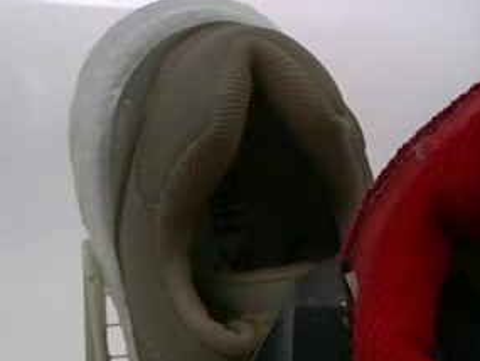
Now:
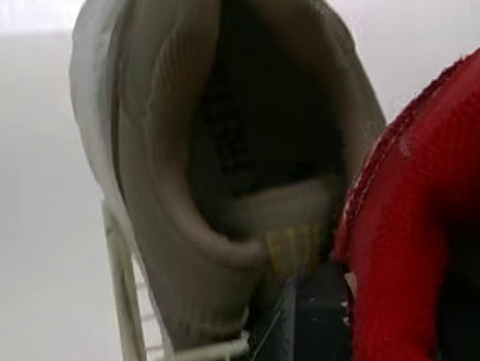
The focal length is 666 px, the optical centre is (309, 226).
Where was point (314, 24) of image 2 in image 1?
[334, 135]
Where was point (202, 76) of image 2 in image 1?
[222, 174]
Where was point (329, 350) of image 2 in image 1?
on the gripper
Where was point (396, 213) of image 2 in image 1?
on the gripper
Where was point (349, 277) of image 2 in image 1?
on the gripper
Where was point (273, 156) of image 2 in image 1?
[272, 243]
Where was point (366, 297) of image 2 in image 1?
on the gripper
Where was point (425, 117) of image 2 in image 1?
on the gripper
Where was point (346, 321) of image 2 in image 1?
on the gripper
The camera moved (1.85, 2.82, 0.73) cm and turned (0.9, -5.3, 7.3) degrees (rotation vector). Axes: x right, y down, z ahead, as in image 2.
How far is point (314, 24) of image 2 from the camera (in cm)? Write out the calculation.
Match in image 1: (334, 135)
Lens distortion: small
Without the rotation = (334, 135) rotated by (-0.9, 5.3, -7.3) degrees = (385, 139)
Disparity in y = 139 - 24 = 115 px
Pixels from centre = 139 - 226 = -87 px
Depth = (focal length * move down - pixels from centre * move ahead) / disparity = (666 * 2.82 - (-87) * 0.73) / 115 = (1878.12 - (-63.51)) / 115 = 1941.63 / 115 = 16.9 cm
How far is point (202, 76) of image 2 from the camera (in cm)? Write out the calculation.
Match in image 1: (222, 174)
Lens distortion: small
Without the rotation = (222, 174) rotated by (-0.9, 5.3, -7.3) degrees = (279, 192)
Disparity in y = 192 - 76 = 116 px
Pixels from centre = 192 - 226 = -34 px
Depth = (focal length * move down - pixels from centre * move ahead) / disparity = (666 * 2.82 - (-34) * 0.73) / 116 = (1878.12 - (-24.82)) / 116 = 1902.94 / 116 = 16.4 cm
